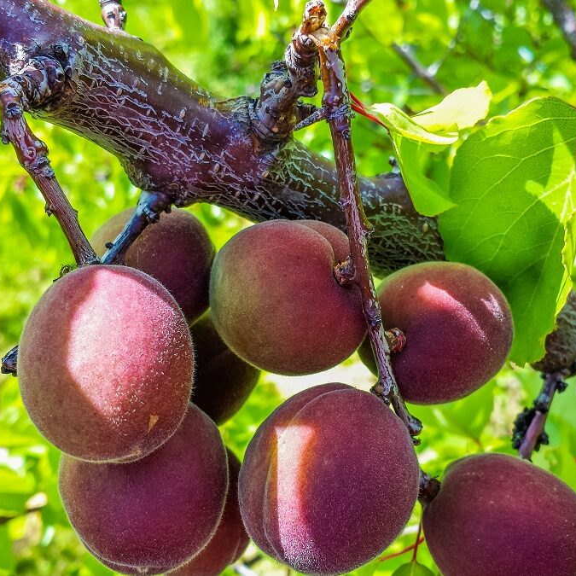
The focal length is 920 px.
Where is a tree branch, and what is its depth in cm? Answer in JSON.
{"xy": [537, 416], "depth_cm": 28.3}
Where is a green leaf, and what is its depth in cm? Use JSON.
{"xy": [523, 211], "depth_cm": 25.7}
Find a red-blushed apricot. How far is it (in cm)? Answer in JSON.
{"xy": [105, 364], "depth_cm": 19.7}
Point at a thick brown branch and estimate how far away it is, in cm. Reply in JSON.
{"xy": [359, 224], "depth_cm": 21.5}
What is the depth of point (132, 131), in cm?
24.1
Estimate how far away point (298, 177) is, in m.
0.256
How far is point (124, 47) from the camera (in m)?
0.240
